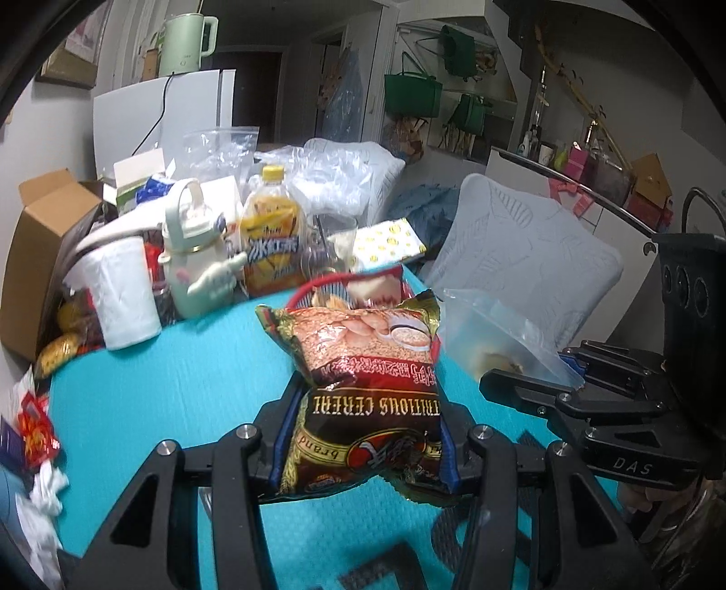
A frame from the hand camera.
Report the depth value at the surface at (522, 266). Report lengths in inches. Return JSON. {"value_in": 22.1}
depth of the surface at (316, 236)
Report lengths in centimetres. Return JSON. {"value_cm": 39.8}
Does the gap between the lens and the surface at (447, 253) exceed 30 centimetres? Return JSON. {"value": true}
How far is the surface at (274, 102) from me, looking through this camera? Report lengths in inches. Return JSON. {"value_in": 110.1}
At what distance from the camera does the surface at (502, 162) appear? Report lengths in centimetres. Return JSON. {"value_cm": 137.5}
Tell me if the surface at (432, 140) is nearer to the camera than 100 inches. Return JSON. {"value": true}
